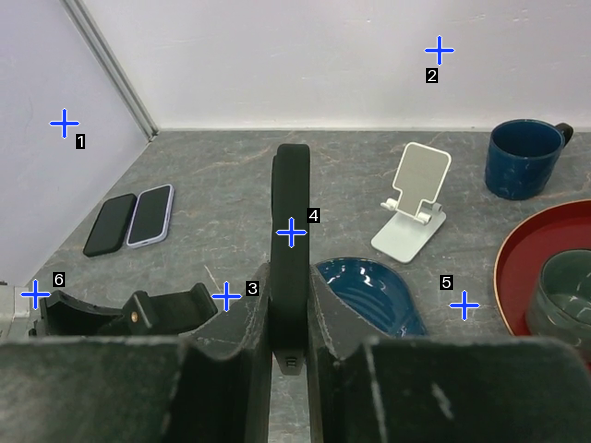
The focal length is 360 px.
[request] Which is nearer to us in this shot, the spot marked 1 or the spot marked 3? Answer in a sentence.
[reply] Checking the spot marked 1 against the spot marked 3, the one with less depth is the spot marked 3.
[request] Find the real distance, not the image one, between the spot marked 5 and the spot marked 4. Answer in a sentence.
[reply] The spot marked 5 and the spot marked 4 sit about 406 mm from each other.
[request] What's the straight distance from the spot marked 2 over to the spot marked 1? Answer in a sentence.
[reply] Between the spot marked 2 and the spot marked 1, the distance is 765 mm.
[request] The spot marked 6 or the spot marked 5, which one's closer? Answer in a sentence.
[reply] Looking at the spot marked 5 and the spot marked 6, the camera sits closer to the spot marked 5.
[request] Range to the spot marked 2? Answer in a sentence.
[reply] From the lens, the spot marked 2 is about 605 mm away.
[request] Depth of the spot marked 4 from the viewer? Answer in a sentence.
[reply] As far as I can tell, the spot marked 4 is 113 mm from the camera.
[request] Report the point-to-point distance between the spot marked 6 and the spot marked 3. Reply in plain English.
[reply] Straight-line distance, the spot marked 6 to the spot marked 3: 374 mm.
